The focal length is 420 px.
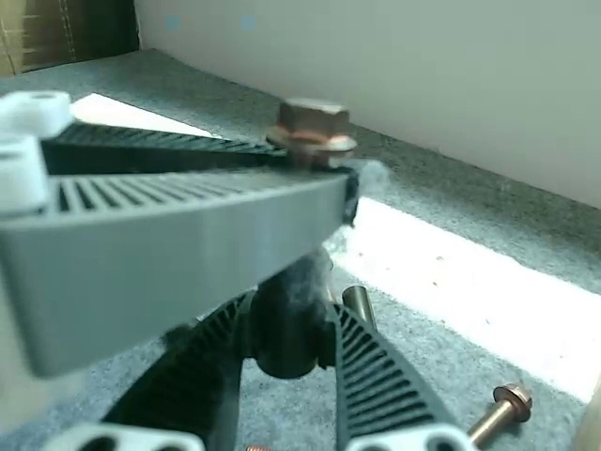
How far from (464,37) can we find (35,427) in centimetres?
45.0

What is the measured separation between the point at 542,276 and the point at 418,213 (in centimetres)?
10.9

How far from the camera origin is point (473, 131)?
0.449 metres

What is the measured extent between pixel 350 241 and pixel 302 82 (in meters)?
0.294

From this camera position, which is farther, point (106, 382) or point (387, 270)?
point (387, 270)

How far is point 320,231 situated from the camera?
0.300 ft

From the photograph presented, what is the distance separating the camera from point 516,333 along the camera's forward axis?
0.277 m

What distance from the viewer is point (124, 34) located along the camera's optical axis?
68.6 cm

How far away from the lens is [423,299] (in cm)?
29.5

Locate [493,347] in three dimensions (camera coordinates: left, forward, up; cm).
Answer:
(-11.4, 26.6, -7.6)

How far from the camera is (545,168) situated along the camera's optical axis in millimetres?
424

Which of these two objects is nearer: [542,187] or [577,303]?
[577,303]

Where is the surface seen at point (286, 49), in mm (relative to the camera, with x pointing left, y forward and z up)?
(31, 542, 226)

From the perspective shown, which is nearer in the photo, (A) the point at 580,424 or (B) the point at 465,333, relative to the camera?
(A) the point at 580,424

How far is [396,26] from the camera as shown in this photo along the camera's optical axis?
17.60 inches

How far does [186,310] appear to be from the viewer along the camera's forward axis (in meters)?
0.064

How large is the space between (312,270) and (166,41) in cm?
68.0
